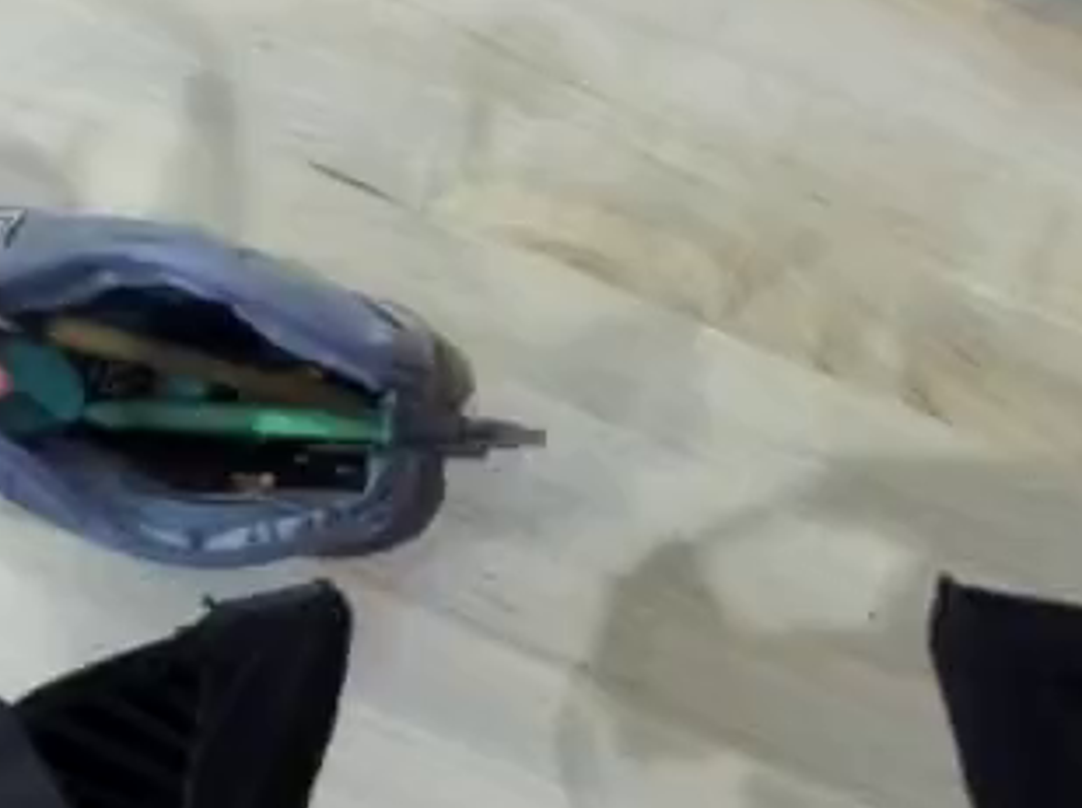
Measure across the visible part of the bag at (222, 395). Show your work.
Physical size ~ 10.2 cm
Edge pixels: (201, 568), (241, 245)
Size in the image = sqrt((241 - 201)**2 + (568 - 245)**2) = 325 px
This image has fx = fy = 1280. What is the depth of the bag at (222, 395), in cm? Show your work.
Depth = focal length * physical size / size in the image = 1280 * 10.2 / 325 = 40.2 cm
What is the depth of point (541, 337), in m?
0.47
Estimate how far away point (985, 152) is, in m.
0.45
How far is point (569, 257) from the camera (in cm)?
46.4
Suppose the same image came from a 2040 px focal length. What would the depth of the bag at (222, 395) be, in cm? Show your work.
Depth = focal length * physical size / size in the image = 2040 * 10.2 / 325 = 64.0 cm
